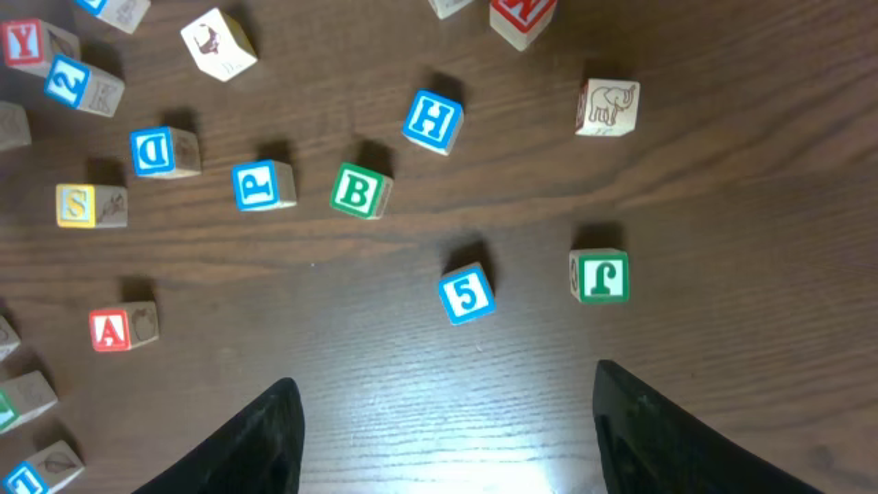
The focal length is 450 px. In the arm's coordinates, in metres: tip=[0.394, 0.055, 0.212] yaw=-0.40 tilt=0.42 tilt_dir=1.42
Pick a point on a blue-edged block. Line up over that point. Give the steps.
Blue-edged block: pixel (464, 288)
Where the gripper would land: (469, 294)
Offset right in the picture ≈ -0.002 m
Offset up in the picture ≈ 0.003 m
Picture right, in the arm's axes = (cos(yaw), sin(yaw)) = (cos(-0.40), sin(-0.40)) = (0.921, -0.389)
Picture up, in the arm's axes = (-sin(yaw), cos(yaw)) = (0.389, 0.921)
Move = offset right × picture right + offset up × picture up = -0.002 × (0.921, -0.389) + 0.003 × (0.389, 0.921) = (-0.001, 0.004) m
New position = tip + move = (0.394, 0.055) + (-0.001, 0.004) = (0.393, 0.059) m
Distance to move = √((-0.001)² + 0.004²) = 0.004 m
Lined up before moving (within 0.02 m)? 0.004 < 0.02, so yes
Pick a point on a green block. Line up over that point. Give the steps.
Green block: pixel (598, 266)
Where the gripper would land: (469, 294)
Offset right in the picture ≈ 0.080 m
Offset up in the picture ≈ 0.019 m
Picture right, in the arm's axes = (cos(yaw), sin(yaw)) = (cos(-0.40), sin(-0.40)) = (0.921, -0.389)
Picture up, in the arm's axes = (-sin(yaw), cos(yaw)) = (0.389, 0.921)
Move = offset right × picture right + offset up × picture up = 0.080 × (0.921, -0.389) + 0.019 × (0.389, 0.921) = (0.081, -0.014) m
New position = tip + move = (0.394, 0.055) + (0.081, -0.014) = (0.475, 0.041) m
Distance to move = √(0.081² + (-0.014)²) = 0.082 m
Lined up before moving (within 0.02 m)? 0.082 ≥ 0.02, so no
